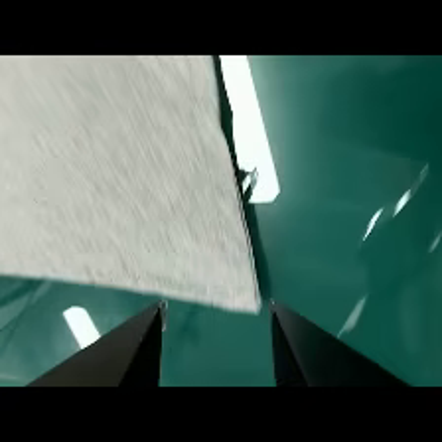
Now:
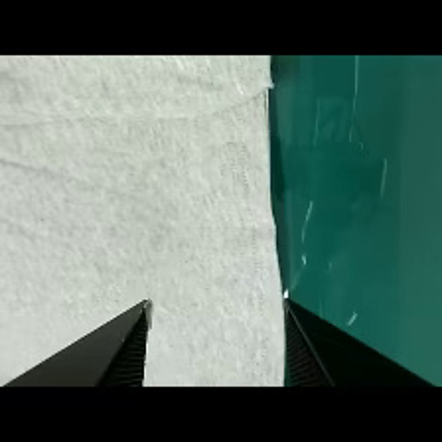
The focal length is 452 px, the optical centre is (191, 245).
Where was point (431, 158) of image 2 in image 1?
out of view
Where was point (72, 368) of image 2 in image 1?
on the gripper
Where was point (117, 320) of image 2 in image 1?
on the gripper
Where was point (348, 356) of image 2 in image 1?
on the gripper
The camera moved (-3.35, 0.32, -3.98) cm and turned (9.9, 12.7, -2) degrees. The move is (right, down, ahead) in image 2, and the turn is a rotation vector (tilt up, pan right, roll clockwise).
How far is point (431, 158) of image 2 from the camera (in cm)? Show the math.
In image 1: out of view, so can't triangulate
Depth by eye ≈ 24.1 cm
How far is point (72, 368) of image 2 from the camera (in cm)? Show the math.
In image 1: it moves with the camera, so can't triangulate
Depth by eye ≈ 11.1 cm
